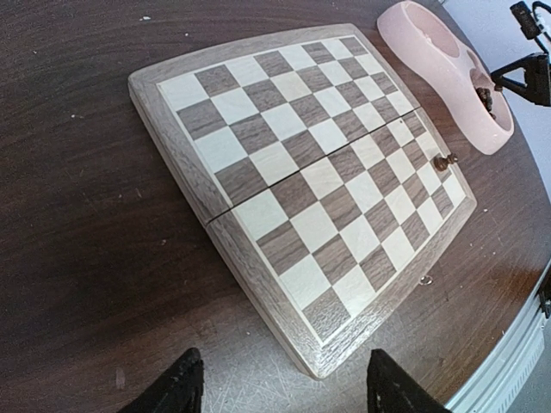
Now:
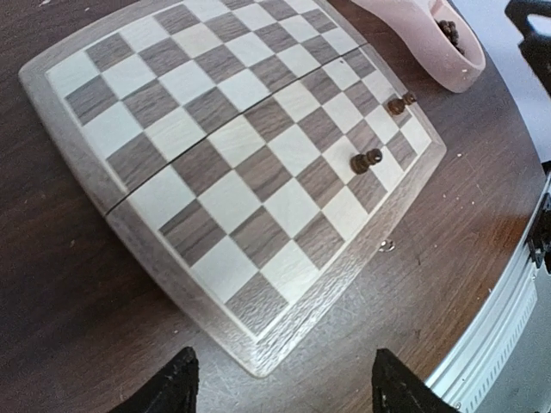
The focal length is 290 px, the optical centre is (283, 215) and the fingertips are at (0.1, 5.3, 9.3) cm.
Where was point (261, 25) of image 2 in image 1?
[340, 81]
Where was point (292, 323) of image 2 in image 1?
[351, 334]
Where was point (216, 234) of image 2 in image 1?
[302, 252]
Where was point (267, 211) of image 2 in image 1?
[341, 238]
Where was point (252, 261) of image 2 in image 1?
[327, 277]
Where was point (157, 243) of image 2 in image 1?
[254, 252]
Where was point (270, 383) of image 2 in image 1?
[320, 389]
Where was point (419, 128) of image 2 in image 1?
[457, 184]
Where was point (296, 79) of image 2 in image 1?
[367, 133]
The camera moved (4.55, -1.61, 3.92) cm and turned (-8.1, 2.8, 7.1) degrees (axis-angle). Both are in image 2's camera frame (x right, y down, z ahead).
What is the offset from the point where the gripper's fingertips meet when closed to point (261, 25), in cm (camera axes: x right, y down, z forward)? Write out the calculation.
Match in image 1: (340, 81)
Lens distortion: too large to triangulate
Depth ≈ 21.4 cm
Right of the camera ≈ -1.9 cm
Down from the camera ≈ -16.4 cm
Offset = (right, down, depth) - fingertips = (-1.9, -16.4, 21.4) - (0.1, 5.3, 9.3) = (-2.0, -21.7, 12.1) cm
Is that point where the fingertips would close? no
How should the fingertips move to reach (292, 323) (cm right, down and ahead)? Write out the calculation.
Match in image 1: (351, 334)
Lens distortion: too large to triangulate
Depth ≈ 18.2 cm
Right of the camera ≈ 0.6 cm
Down from the camera ≈ 7.2 cm
Offset = (right, down, depth) - fingertips = (0.6, 7.2, 18.2) - (0.1, 5.3, 9.3) = (0.5, 1.9, 8.9) cm
Is that point where the fingertips would close? no
